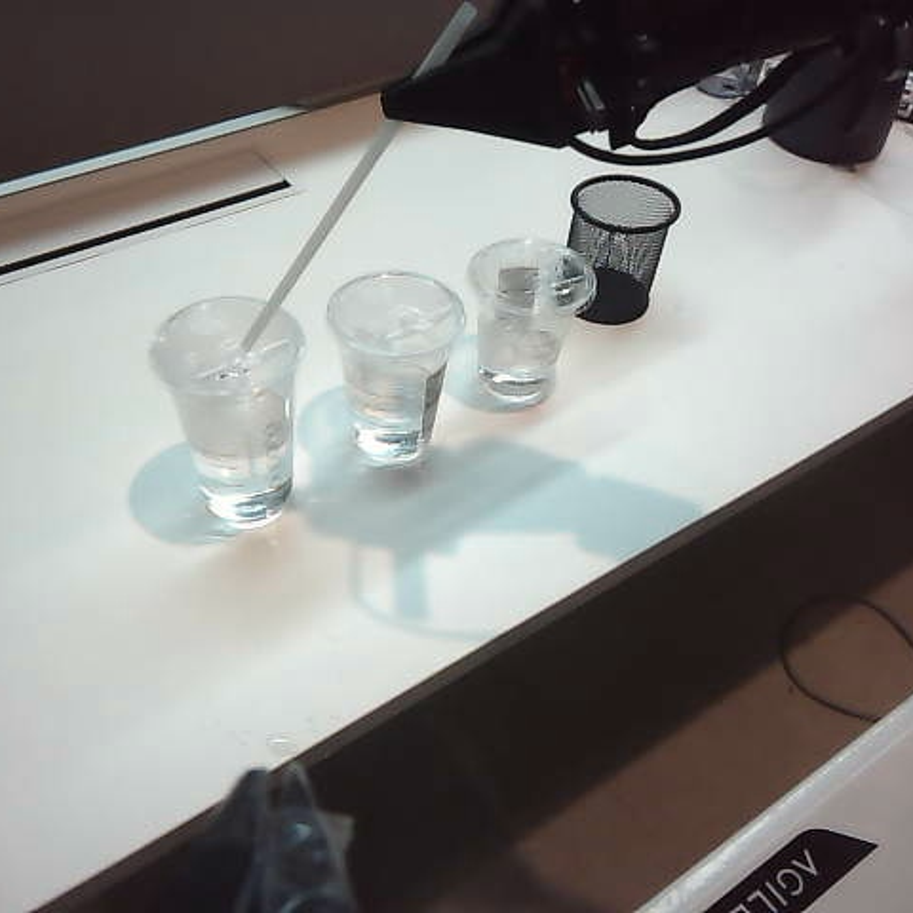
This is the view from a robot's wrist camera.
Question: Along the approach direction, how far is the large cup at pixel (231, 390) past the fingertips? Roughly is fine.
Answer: 0.41 metres

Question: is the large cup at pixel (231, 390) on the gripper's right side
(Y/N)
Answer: N

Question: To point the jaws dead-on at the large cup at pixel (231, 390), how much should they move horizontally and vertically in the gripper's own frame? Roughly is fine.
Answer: left 0.07 metres, down 0.14 metres

